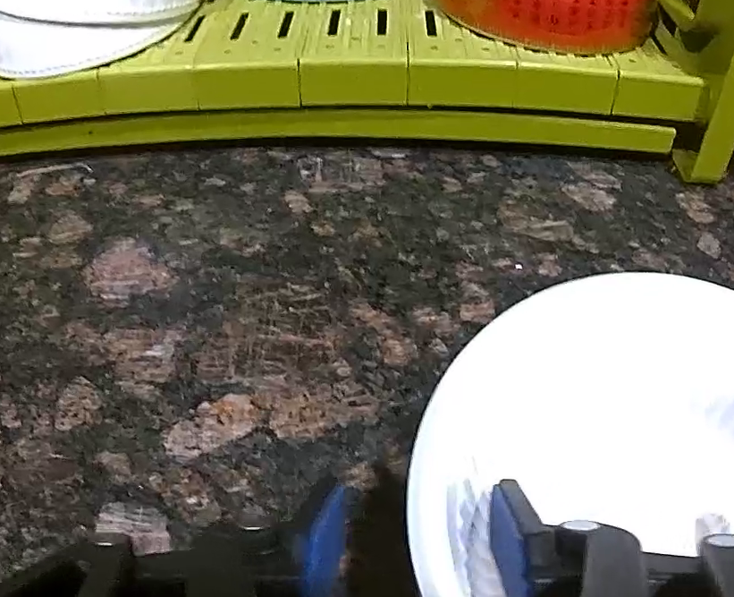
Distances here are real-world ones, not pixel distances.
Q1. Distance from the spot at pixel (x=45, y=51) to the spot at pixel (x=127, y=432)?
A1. 185 mm

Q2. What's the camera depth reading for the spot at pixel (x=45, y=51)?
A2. 274 mm

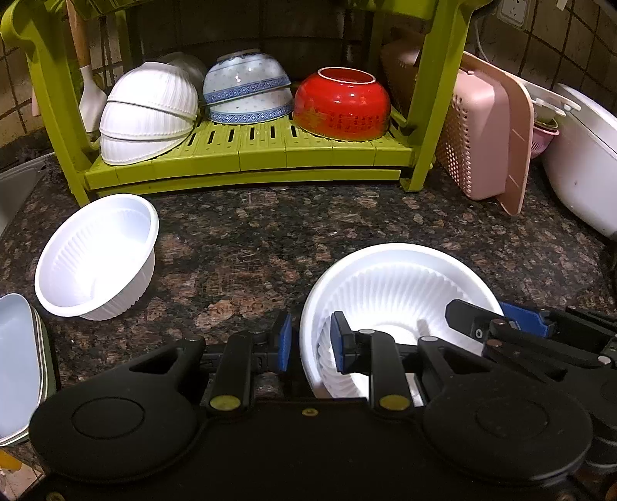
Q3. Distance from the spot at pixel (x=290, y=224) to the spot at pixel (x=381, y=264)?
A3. 127 mm

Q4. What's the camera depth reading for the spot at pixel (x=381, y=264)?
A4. 183 mm

